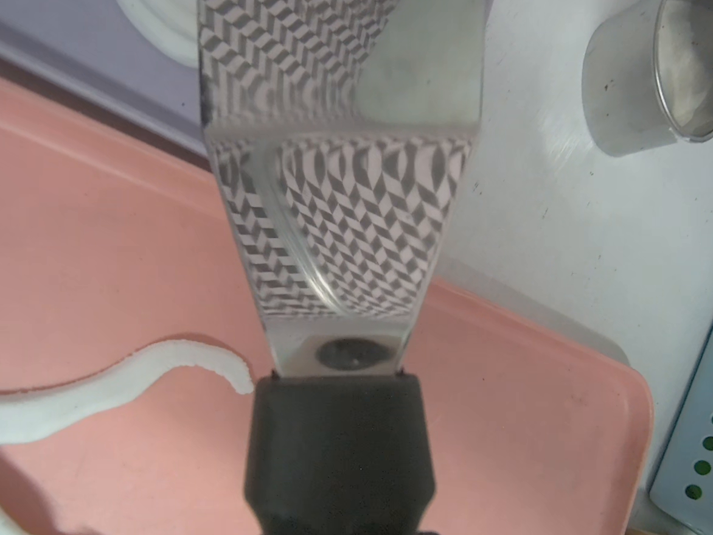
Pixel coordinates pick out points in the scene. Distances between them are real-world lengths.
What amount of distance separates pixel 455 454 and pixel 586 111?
18.4cm

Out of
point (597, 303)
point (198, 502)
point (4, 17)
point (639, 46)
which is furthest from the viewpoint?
point (597, 303)

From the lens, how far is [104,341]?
0.125 meters

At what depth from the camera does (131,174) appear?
0.429ft

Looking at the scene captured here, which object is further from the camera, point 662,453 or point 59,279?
point 662,453

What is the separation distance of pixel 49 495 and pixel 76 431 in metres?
0.021

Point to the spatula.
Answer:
(339, 123)

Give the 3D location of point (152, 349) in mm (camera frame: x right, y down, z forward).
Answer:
(-70, 27, 131)

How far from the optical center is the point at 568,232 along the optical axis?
0.240 metres

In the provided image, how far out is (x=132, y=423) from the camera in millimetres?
128

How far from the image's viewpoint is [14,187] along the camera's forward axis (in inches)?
4.52

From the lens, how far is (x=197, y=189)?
0.460 feet

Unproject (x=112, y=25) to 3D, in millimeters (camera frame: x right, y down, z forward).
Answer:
(-77, -70, 129)

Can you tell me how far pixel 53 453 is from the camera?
0.117 m

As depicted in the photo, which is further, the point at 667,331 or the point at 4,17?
the point at 667,331

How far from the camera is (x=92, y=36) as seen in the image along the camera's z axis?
0.126 m

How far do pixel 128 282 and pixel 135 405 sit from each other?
0.040 m

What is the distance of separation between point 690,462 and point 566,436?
95 millimetres
